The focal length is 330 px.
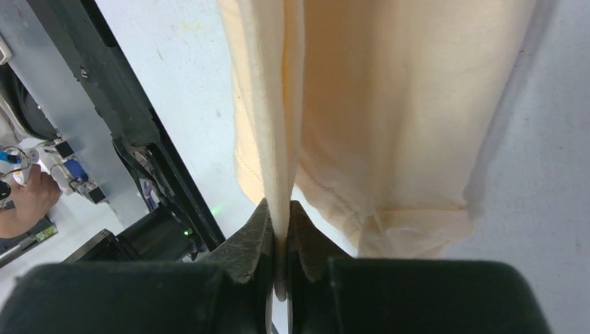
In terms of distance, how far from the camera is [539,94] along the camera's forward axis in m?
0.086

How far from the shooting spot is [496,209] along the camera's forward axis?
11.3 cm

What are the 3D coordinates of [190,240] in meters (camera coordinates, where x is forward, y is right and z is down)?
(0.344, -0.111, 0.077)

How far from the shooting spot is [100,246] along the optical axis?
0.287 meters

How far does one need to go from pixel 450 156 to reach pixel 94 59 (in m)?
0.317

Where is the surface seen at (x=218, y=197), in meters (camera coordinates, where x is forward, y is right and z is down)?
(0.274, -0.064, 0.025)

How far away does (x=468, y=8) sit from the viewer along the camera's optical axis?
8.5cm

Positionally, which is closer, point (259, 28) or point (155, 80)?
point (259, 28)

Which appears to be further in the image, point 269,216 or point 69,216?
point 69,216

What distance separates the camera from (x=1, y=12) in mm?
435

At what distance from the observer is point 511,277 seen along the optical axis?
3.3 cm

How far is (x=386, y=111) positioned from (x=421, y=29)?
0.032 m

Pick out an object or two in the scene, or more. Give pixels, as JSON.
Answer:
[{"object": "cream fabric", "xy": [279, 134]}]

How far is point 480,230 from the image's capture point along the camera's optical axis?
4.77 inches

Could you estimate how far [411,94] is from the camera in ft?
0.360

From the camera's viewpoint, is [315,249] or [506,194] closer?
[315,249]

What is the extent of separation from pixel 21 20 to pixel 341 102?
0.457 meters

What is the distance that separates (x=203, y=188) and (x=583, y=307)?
0.824 ft
